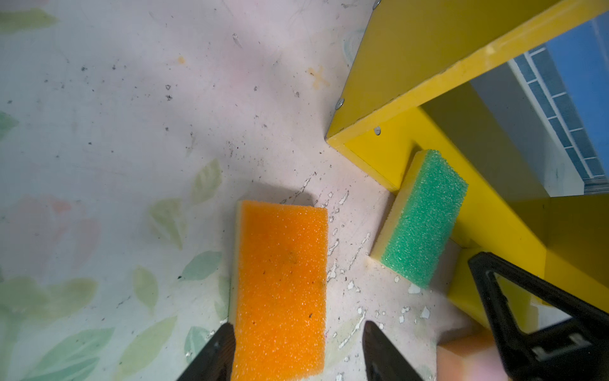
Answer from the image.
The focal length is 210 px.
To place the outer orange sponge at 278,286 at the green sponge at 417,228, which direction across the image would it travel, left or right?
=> Right
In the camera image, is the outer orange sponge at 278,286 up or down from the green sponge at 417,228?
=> Down
